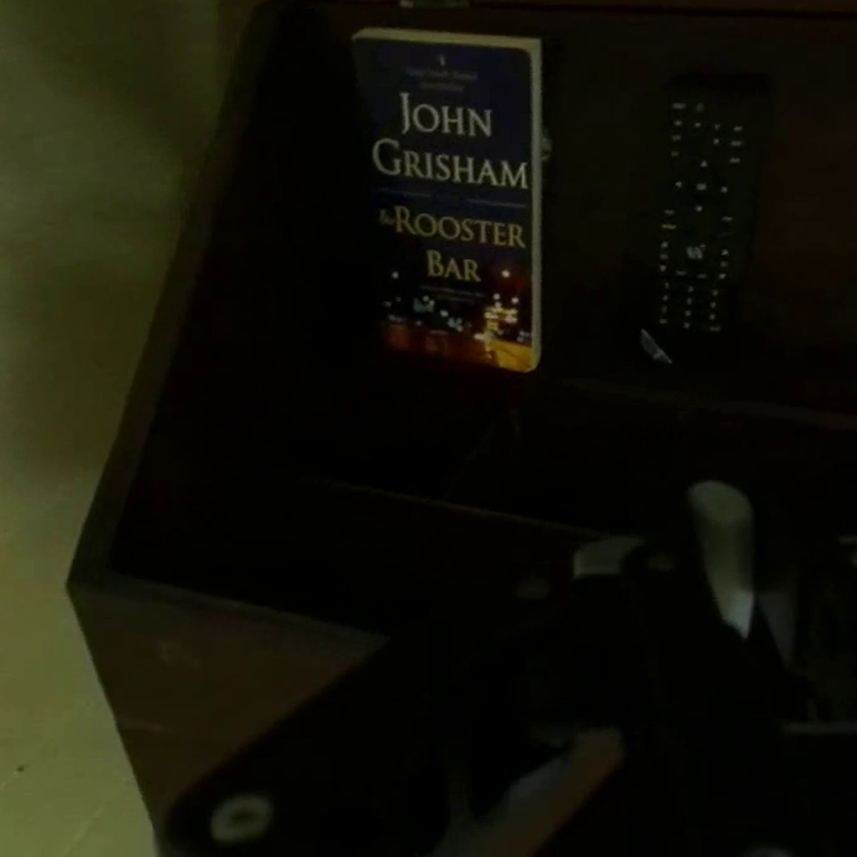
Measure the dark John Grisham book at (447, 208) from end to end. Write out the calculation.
Actual size ≈ 19.4 cm
Edge pixels: (447, 32), (447, 359)
Size in the image = 359 − 32 = 327 px
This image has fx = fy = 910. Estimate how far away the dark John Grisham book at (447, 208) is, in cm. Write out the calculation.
Distance from the camera = focal length × actual size ÷ size in the image = 910 × 19.4 ÷ 327 = 54.0 cm
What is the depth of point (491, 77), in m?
0.484
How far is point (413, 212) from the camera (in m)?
0.536
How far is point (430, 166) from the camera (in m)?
0.518
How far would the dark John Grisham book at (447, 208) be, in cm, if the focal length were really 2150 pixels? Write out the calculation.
Distance from the camera = focal length × actual size ÷ size in the image = 2150 × 19.4 ÷ 327 = 127.6 cm
